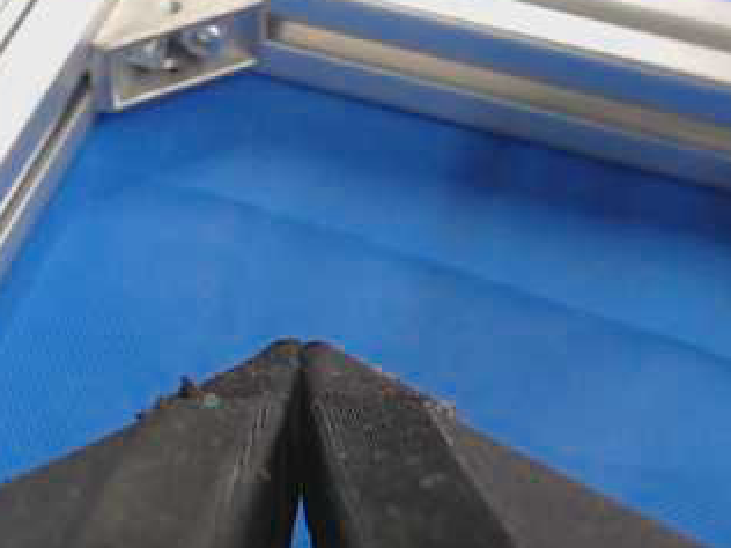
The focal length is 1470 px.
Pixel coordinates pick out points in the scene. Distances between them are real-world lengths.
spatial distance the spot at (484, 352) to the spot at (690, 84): 72 mm.
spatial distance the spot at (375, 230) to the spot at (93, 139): 66 mm.
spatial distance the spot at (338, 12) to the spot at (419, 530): 250 mm.
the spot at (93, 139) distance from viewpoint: 322 mm.
